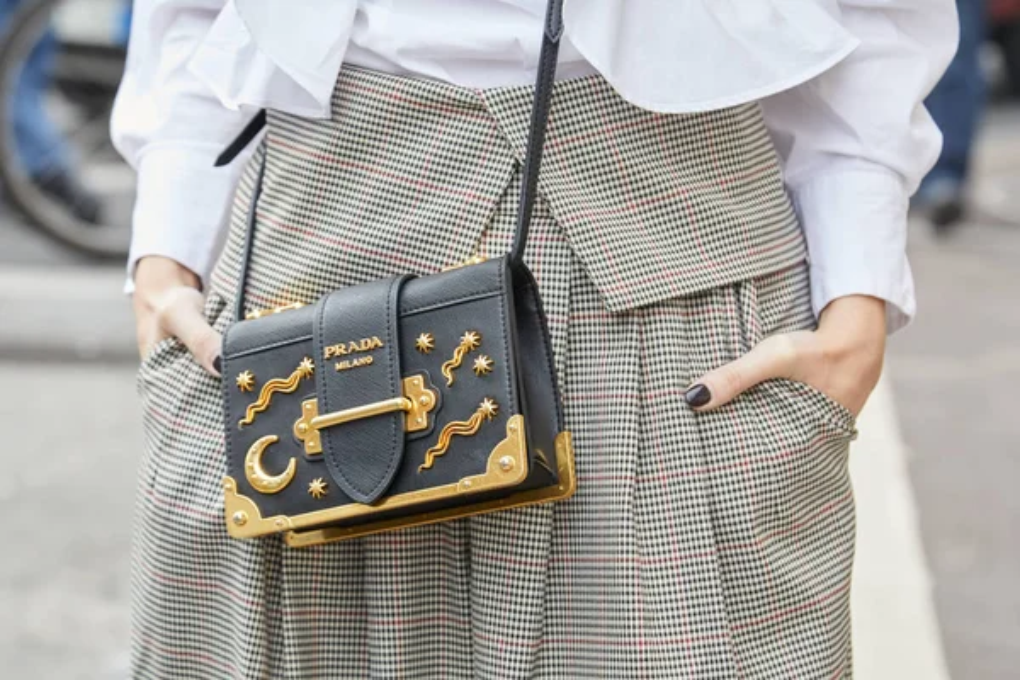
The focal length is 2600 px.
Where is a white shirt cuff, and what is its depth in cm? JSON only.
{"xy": [857, 238], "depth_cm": 191.1}
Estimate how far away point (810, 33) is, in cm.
185.0
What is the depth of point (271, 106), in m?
1.901
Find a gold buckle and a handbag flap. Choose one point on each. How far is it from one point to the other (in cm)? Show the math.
Gold buckle: pixel (405, 403), depth ≈ 174.1 cm
Handbag flap: pixel (361, 385), depth ≈ 176.0 cm
Difference across the image ≈ 3.3 cm
Depth difference = 176.0 - 174.1 = 1.9 cm
Straight-line distance = √(difference across the image² + depth difference²) = √(3.3² + 1.9²) = 3.8 cm
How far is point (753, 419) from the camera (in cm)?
181.9
